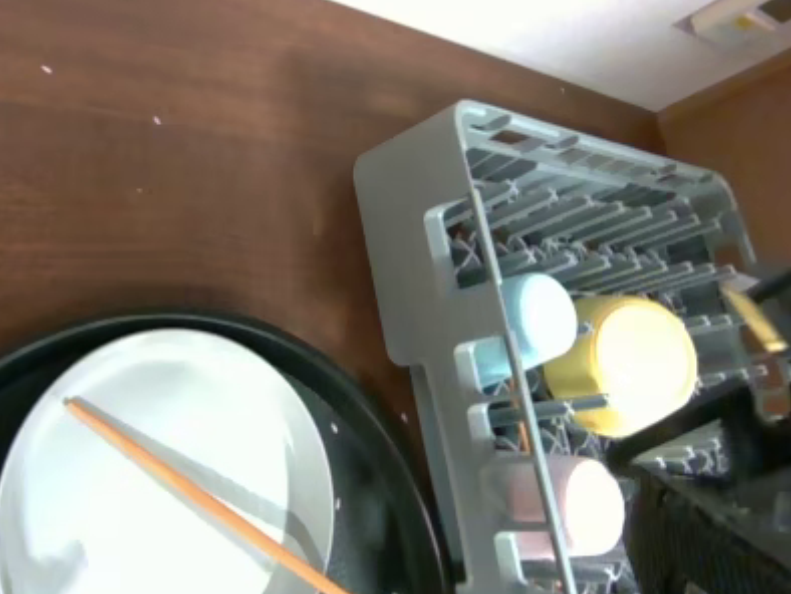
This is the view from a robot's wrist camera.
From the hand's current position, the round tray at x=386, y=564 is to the right.
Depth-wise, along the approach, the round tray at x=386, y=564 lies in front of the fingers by 23 cm.
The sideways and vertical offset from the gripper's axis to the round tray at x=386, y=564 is 5 cm right and 28 cm down.
